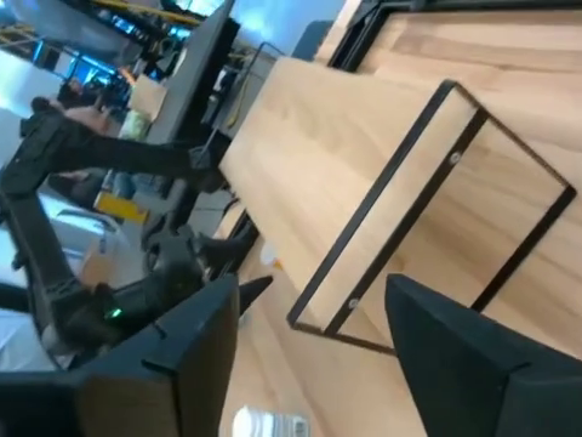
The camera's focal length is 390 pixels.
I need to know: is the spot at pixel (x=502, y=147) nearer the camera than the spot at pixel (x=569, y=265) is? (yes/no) no
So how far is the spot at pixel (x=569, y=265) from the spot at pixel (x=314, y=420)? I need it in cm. about 32.8 cm
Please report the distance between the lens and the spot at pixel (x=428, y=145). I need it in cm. about 26.4 cm
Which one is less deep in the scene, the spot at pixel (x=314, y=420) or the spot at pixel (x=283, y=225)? the spot at pixel (x=283, y=225)
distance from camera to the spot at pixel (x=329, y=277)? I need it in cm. about 28.5 cm
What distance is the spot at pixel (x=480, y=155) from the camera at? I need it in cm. about 42.7 cm
